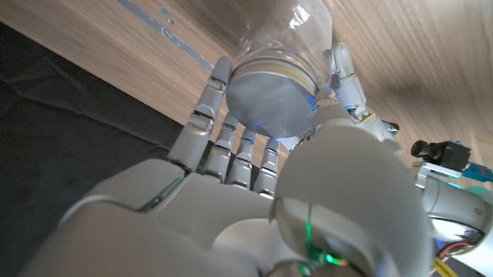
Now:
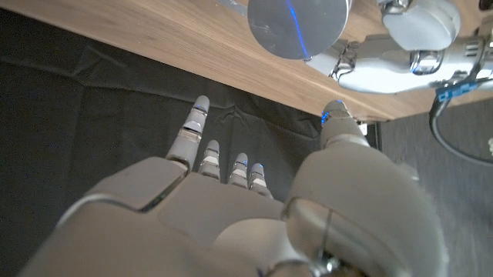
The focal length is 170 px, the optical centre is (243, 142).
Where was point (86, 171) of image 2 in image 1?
out of view
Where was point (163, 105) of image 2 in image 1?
[114, 139]
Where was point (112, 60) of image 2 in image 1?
[70, 78]
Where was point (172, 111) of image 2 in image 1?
[122, 149]
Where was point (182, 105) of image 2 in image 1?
[136, 142]
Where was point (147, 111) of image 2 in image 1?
[90, 142]
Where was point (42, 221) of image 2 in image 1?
out of view
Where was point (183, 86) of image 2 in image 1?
[146, 125]
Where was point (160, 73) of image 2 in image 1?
[123, 105]
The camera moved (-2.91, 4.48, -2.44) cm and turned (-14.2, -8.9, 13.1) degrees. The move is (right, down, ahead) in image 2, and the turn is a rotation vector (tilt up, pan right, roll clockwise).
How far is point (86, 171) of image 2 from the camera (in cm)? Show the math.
Same point in image 1: out of view, so can't triangulate
Estimated depth ≈ 38.4 cm
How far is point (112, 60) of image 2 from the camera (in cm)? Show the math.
Same point in image 1: (70, 78)
Lens distortion: small, but non-square pixels can throw off triangulation
Estimated depth ≈ 42.1 cm
